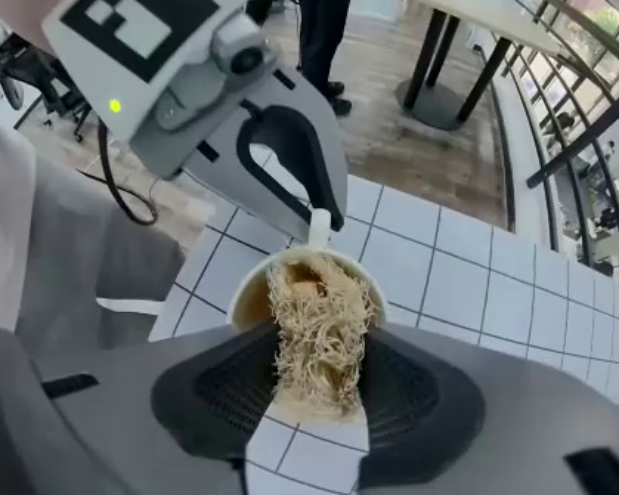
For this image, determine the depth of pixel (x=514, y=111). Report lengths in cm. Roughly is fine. 105 centimetres
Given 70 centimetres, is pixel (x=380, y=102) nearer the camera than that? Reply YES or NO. NO
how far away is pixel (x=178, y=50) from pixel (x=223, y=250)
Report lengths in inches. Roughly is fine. 7 inches
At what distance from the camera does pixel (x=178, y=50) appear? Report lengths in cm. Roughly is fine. 7 centimetres
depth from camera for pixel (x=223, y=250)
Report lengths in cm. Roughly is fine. 22 centimetres
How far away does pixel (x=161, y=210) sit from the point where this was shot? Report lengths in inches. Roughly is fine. 42 inches
